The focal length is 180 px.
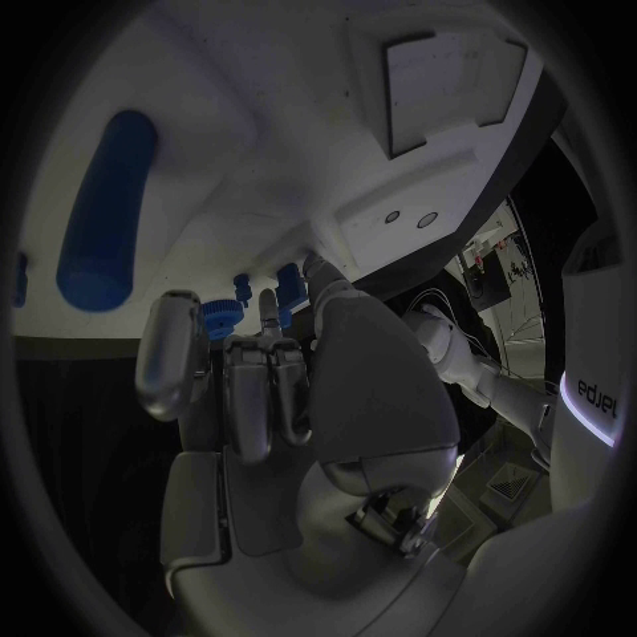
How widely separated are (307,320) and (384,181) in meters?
0.35

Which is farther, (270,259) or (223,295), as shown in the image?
(223,295)

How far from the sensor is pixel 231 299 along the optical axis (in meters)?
0.17

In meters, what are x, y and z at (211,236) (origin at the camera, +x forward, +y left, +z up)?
(0.090, 0.060, 0.038)

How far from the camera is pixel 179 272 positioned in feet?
0.33

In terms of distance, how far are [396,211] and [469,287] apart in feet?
5.31

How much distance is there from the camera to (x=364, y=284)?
320 mm

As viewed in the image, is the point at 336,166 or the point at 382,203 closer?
the point at 336,166

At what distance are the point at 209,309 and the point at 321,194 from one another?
132 mm

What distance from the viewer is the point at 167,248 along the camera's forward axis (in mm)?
62

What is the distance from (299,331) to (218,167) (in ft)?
1.56

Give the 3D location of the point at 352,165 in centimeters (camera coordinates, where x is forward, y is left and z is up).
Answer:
(8.1, -2.0, 6.6)

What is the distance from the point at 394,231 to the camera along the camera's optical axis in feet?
0.48

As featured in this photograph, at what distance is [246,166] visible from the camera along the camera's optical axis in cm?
6.3

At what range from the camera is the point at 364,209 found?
10.9 cm

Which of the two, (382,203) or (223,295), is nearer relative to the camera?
(382,203)

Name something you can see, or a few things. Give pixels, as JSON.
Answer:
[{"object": "blue cylinder", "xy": [106, 214]}]

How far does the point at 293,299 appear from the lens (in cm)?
13.5
